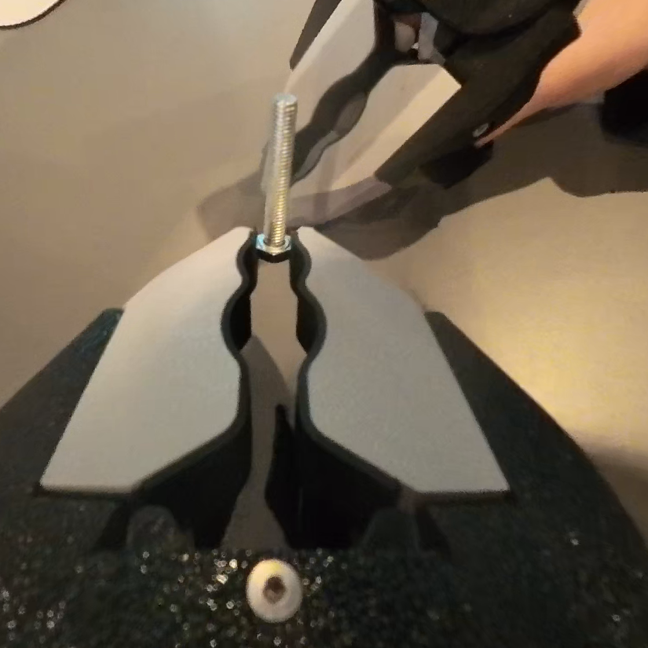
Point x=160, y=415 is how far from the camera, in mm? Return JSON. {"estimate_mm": 73}
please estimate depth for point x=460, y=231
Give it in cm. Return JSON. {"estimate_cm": 21.3}
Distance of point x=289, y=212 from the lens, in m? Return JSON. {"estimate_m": 0.201}
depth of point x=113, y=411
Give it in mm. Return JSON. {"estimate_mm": 73}
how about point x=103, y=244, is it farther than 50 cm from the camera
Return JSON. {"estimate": false}
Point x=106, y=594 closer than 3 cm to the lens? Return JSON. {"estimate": false}
